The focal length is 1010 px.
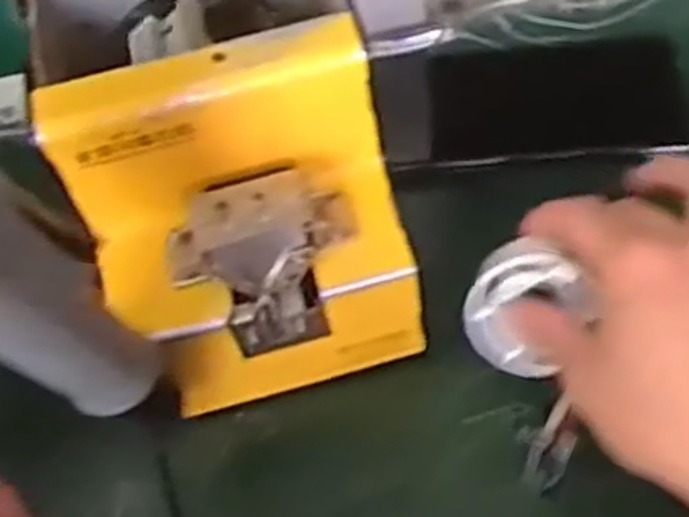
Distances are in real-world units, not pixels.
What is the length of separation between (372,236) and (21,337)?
150 millimetres

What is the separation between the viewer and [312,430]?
45.9 cm

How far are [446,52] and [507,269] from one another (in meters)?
0.17

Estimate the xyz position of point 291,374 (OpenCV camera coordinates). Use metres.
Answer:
(-0.023, 0.050, 0.443)

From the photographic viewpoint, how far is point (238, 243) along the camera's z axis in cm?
39.0

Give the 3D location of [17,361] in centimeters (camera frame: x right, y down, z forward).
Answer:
(-10.0, 3.2, 31.8)

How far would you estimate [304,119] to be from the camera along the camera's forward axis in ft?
1.28

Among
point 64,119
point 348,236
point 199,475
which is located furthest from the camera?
point 199,475

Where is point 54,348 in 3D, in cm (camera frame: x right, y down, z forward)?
(-9.0, 2.8, 32.2)

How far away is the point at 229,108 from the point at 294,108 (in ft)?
0.08

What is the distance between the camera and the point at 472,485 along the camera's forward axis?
42.8cm

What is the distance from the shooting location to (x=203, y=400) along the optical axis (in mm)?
435

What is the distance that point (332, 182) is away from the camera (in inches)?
16.49

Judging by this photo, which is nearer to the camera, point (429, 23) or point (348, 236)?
point (348, 236)

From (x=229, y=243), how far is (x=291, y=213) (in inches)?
1.03

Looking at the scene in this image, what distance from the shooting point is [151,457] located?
0.46 meters

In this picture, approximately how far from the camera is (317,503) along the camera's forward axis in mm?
436

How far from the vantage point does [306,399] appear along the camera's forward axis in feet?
1.53

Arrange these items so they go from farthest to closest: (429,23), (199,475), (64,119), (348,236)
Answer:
(429,23), (199,475), (348,236), (64,119)

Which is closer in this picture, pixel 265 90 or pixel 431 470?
pixel 265 90

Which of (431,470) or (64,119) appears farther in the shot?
(431,470)

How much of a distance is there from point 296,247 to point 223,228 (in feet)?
0.10

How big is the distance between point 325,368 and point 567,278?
0.11 m
